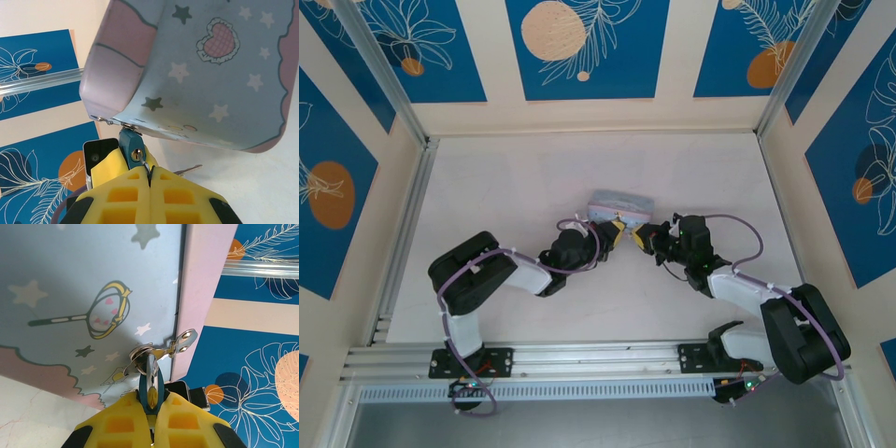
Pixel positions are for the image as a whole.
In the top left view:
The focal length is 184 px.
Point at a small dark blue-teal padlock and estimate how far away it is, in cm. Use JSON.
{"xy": [127, 142], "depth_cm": 12.5}
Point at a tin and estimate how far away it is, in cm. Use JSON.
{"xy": [210, 70], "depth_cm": 8.0}
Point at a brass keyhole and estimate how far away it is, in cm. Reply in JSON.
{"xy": [136, 154], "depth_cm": 11.8}
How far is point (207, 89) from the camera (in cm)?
8.1
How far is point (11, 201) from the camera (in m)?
0.661
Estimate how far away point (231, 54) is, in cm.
8.2
